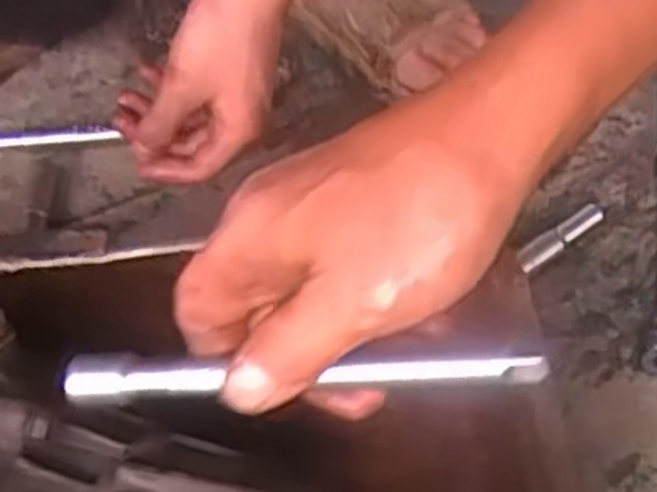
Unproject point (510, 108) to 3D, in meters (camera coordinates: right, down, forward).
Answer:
(0.049, -0.037, 0.268)

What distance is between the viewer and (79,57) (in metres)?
0.765

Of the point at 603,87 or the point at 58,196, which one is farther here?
the point at 58,196

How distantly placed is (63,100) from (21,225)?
10.9 centimetres

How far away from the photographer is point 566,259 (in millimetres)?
633

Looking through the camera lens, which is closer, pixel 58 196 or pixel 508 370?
pixel 508 370

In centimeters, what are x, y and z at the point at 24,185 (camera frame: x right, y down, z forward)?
(-20.5, -4.0, 69.2)

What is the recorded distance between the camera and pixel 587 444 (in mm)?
552

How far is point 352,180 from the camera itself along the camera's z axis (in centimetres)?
27.6

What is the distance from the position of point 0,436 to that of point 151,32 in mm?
446

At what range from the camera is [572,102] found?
271 mm

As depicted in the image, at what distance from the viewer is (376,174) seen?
273 millimetres

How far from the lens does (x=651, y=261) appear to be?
631mm

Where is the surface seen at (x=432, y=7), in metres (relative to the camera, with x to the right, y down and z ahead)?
(0.075, -0.170, 0.718)

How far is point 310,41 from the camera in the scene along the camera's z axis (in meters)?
0.759

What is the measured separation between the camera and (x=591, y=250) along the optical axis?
63.9 cm

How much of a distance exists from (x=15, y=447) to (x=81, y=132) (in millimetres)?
347

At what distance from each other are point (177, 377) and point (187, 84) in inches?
9.70

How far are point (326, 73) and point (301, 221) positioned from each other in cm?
49.0

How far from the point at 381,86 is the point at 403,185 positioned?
462 mm
